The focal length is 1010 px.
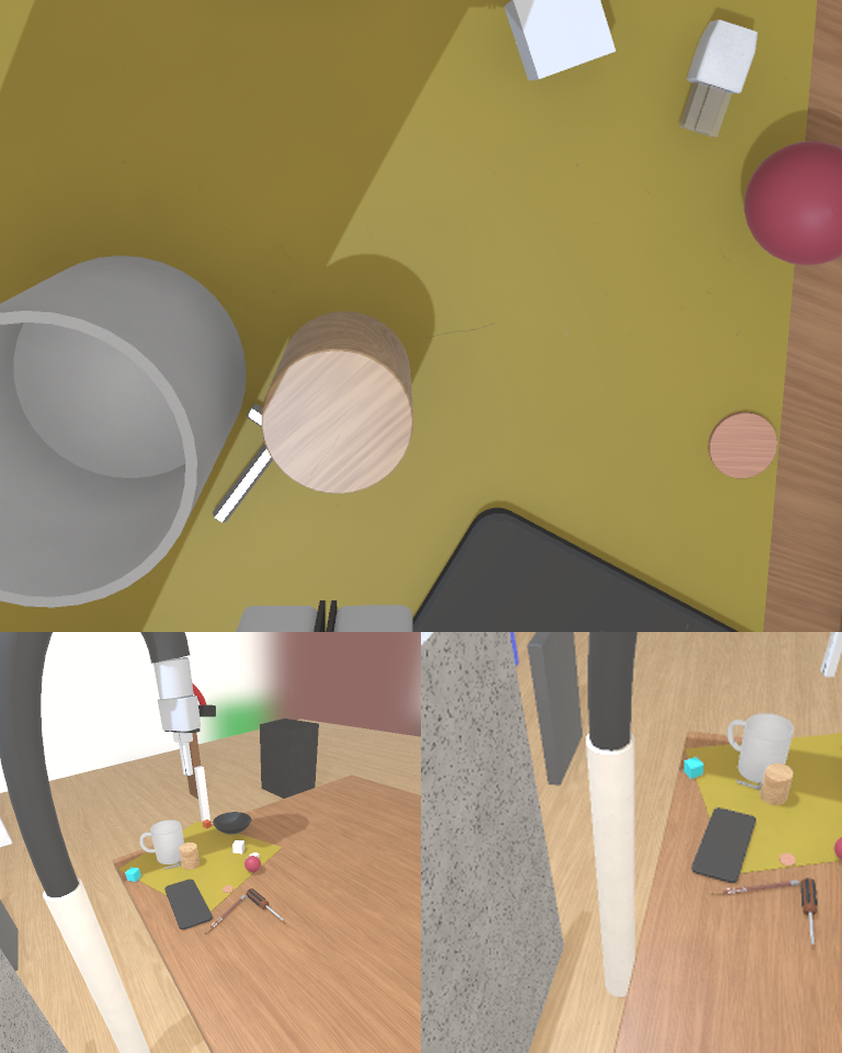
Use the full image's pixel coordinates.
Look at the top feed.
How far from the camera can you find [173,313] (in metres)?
0.299

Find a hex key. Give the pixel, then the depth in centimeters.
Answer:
[247,476], 35.4 centimeters

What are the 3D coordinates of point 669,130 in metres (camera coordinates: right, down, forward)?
(0.083, -0.062, 0.338)

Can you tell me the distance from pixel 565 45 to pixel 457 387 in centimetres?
12.2

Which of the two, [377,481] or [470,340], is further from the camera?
[470,340]

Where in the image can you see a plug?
(718, 74)

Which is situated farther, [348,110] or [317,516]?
[317,516]

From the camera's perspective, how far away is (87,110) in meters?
0.331

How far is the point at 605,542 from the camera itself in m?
0.369

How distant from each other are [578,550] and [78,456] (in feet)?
0.587

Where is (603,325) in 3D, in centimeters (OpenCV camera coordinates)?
(6.4, 0.3, 35.1)

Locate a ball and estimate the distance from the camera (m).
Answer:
(809,203), 0.305 m

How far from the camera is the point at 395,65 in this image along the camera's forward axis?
1.086ft

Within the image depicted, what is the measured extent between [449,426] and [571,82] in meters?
0.125

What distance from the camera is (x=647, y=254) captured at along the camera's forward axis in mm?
346

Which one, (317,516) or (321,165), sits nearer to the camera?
(321,165)

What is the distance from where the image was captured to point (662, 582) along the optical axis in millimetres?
373

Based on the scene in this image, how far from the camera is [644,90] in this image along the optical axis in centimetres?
33.5

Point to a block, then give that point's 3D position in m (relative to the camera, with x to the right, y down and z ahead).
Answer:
[558, 33], at (0.042, -0.086, 0.306)

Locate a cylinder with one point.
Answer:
(339, 405)

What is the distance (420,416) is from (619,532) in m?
0.086

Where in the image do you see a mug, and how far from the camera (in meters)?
(61, 434), 0.350 meters

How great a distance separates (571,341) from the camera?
1.156 feet
